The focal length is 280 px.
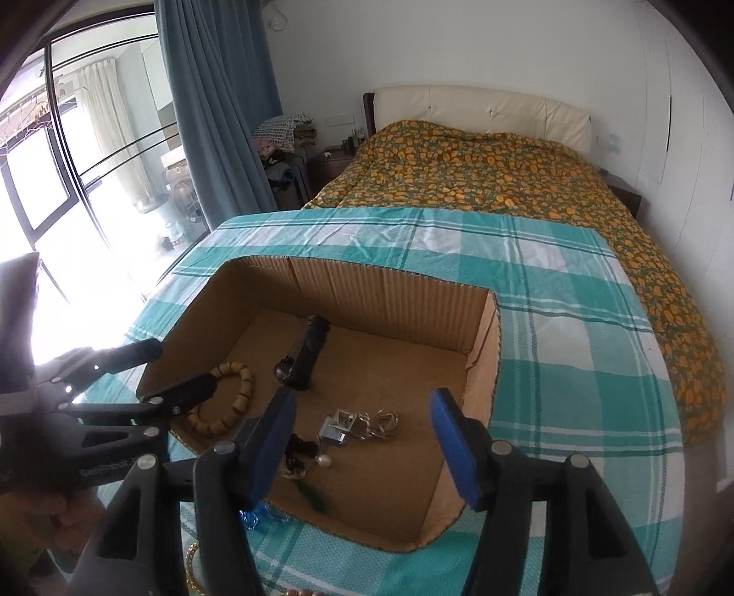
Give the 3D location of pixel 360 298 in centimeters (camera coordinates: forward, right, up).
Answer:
(27.5, -0.1, 1.8)

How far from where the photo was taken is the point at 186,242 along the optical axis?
2303mm

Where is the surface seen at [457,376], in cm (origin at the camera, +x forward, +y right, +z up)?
(25.8, 9.2, -5.7)

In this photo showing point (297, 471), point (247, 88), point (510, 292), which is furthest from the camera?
point (247, 88)

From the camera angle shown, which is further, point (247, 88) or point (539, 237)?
point (247, 88)

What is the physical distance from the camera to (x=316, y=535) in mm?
177

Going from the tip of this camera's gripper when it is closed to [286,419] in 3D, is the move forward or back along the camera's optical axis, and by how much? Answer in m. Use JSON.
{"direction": "back", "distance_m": 0.025}

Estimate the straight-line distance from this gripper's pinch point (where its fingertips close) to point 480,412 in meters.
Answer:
0.09

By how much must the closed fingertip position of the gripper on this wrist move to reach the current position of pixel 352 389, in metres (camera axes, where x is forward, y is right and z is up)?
(0.137, -0.011, -0.034)

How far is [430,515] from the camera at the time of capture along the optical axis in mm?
165

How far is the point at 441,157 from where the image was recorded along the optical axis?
147.5cm

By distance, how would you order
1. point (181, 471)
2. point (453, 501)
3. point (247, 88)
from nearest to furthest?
point (181, 471) < point (453, 501) < point (247, 88)

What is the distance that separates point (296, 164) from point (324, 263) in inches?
82.82

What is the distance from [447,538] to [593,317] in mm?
307

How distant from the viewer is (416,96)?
151.3 cm

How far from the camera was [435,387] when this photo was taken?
254 millimetres

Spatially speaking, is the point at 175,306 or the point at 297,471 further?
the point at 175,306

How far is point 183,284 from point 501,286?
54.6 centimetres

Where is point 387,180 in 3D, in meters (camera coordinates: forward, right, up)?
(1.382, 0.136, 0.730)

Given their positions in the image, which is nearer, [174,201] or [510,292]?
[510,292]

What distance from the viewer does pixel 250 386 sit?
271mm

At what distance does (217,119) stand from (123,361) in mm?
1747

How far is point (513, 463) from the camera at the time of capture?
67mm

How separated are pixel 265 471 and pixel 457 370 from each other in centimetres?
22.3

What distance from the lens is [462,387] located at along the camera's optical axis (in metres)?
0.25

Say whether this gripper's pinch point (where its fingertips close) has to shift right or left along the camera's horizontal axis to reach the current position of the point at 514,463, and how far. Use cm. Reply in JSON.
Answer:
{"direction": "right", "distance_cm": 4.4}

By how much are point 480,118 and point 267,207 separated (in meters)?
1.61
